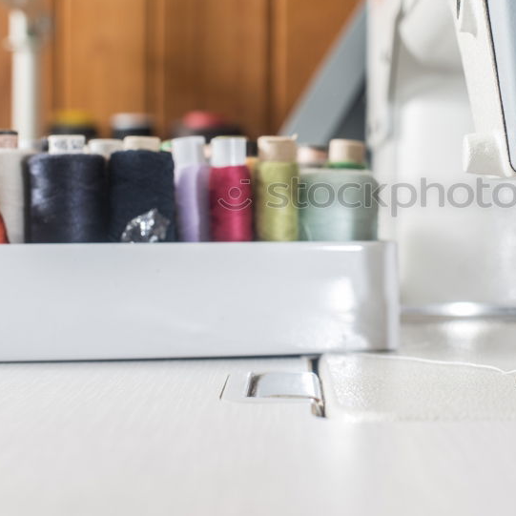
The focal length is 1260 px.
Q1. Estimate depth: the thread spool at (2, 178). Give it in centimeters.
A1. about 48.3 centimeters

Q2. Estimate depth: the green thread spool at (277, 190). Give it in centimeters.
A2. about 49.7 centimeters

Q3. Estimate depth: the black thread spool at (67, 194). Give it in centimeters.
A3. about 47.8 centimeters

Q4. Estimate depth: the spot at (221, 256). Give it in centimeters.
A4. about 48.2 centimeters

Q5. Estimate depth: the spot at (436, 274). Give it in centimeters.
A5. about 59.3 centimeters

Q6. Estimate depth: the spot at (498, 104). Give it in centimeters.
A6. about 40.3 centimeters

